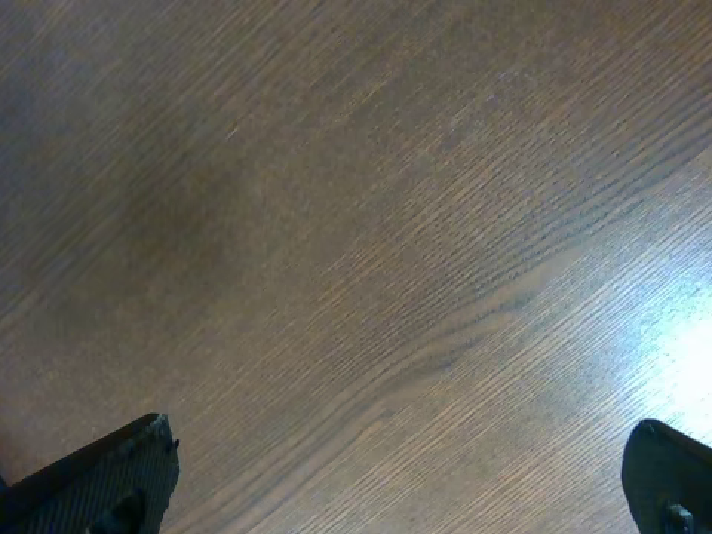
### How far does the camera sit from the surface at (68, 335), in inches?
Roughly 11.2 in

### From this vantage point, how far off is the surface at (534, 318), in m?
Roughly 0.249 m

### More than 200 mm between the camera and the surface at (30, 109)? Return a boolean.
True

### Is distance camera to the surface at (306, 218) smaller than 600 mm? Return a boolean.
True

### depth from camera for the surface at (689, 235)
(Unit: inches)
Roughly 9.2 in

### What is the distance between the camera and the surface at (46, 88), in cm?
Roughly 27.5 cm

